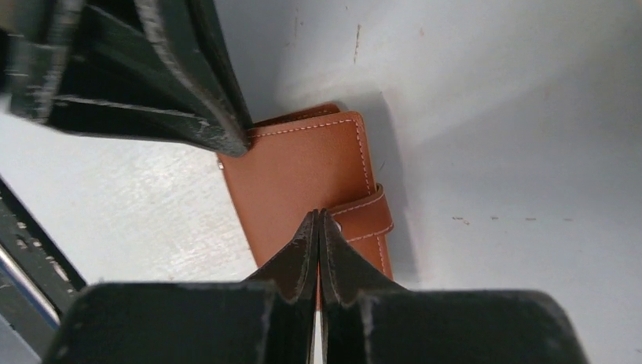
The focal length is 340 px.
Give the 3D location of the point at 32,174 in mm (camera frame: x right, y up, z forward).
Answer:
(-206, 6, 240)

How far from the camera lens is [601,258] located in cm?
15.3

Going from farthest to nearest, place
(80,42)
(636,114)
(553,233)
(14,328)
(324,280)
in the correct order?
(14,328) > (553,233) > (636,114) > (80,42) > (324,280)

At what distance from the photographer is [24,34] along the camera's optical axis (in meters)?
0.077

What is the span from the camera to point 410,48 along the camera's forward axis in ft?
0.464

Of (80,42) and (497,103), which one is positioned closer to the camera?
(80,42)

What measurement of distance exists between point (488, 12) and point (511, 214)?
88mm

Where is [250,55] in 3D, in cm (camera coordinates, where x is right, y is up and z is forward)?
(-3.4, 6.1, 16.2)

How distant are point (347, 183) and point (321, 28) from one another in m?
0.070

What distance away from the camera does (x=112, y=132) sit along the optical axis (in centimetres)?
13.1

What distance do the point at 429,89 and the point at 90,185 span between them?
22.3 cm

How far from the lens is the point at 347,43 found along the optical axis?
148 millimetres

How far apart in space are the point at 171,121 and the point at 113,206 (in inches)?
5.04

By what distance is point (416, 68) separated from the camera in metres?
0.144

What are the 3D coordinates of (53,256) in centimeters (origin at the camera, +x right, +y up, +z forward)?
(-21.6, -6.0, 27.2)

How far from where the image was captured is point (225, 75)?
13.4 cm

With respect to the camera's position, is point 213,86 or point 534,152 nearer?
point 213,86

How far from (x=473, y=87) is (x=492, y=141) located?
25 mm

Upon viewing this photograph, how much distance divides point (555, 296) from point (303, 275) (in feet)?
0.498

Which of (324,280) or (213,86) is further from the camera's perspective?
(213,86)

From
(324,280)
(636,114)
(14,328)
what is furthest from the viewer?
(14,328)

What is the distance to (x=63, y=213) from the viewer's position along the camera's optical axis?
0.814ft

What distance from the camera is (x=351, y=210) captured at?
0.154 metres
